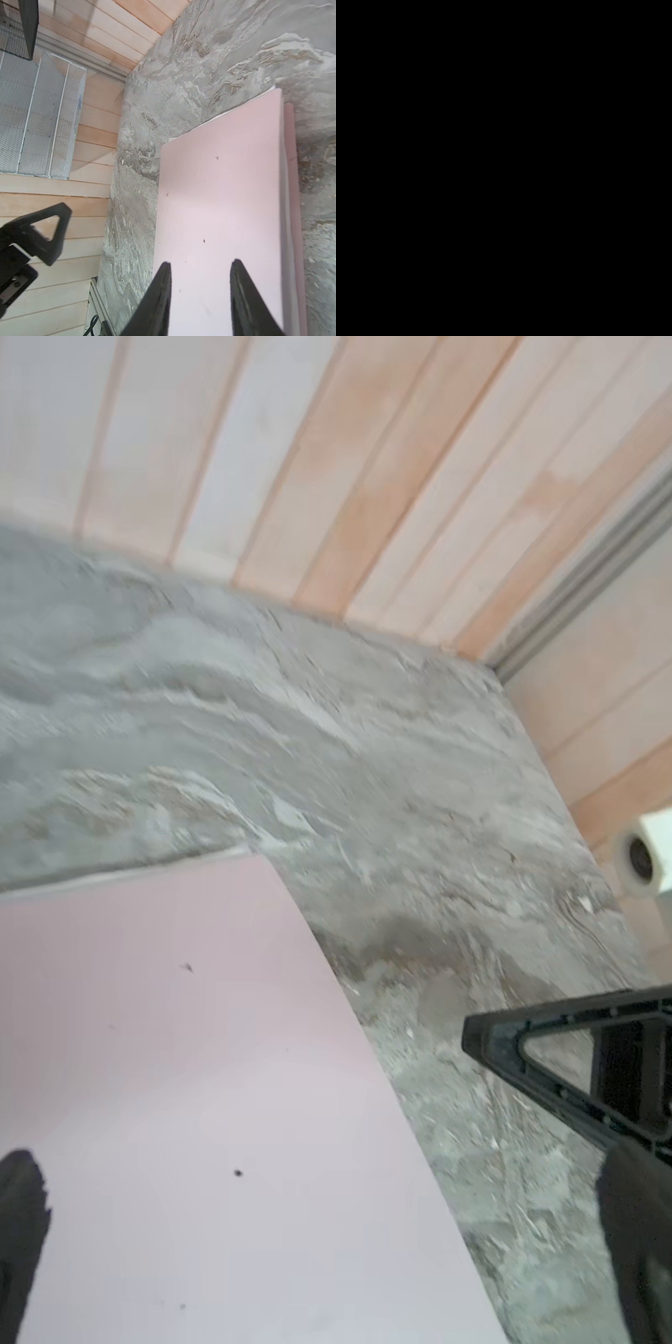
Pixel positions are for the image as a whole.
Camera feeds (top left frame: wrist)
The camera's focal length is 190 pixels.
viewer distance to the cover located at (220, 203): 20.3 centimeters.
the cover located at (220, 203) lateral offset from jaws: Right by 2.7 centimeters.
